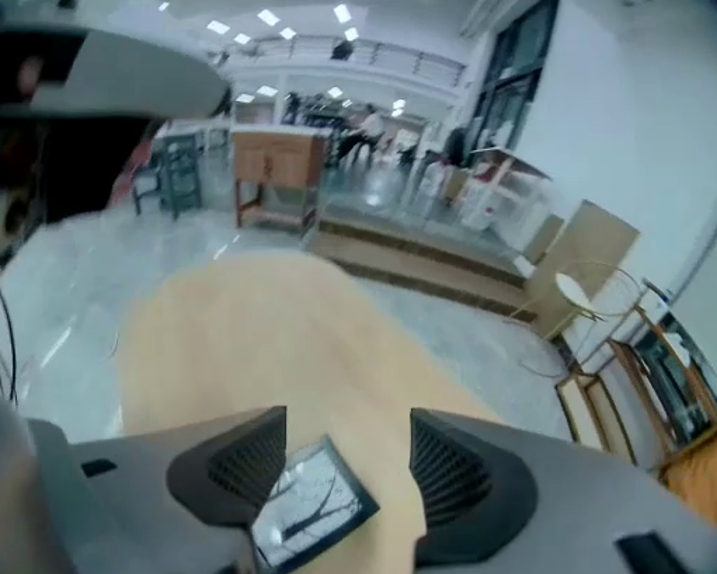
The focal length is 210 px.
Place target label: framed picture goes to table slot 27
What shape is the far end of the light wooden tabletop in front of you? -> Rounded.
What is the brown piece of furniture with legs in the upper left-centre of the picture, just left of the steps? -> It is a wooden cabinet standing on legs.
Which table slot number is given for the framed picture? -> The framed picture should go to table slot 27.
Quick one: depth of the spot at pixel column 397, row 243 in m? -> 1.58
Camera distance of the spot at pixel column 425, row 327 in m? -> 1.15
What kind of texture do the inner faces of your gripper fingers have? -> They have a ridged texture with rows of parallel grooves.
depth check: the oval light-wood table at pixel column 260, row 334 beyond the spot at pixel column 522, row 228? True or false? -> False.
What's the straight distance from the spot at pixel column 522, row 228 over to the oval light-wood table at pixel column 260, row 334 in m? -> 2.32
